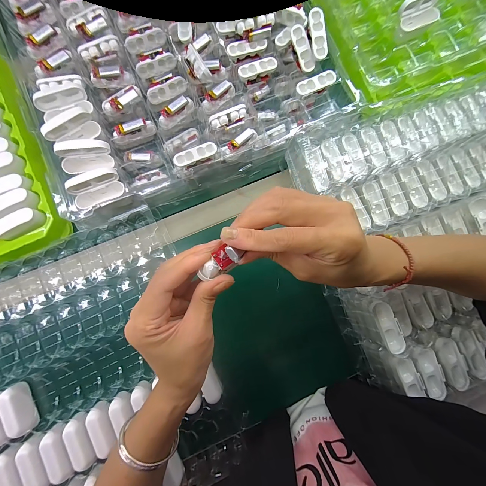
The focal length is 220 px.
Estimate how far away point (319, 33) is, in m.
0.308
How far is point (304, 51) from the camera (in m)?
0.326
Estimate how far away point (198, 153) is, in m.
0.313
